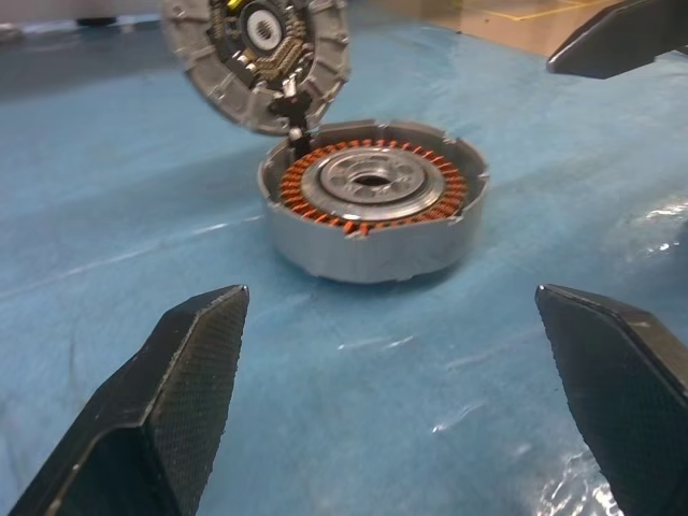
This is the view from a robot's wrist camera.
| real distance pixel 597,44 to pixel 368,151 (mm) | 99 |
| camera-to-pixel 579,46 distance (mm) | 165 |
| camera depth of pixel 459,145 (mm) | 181 |
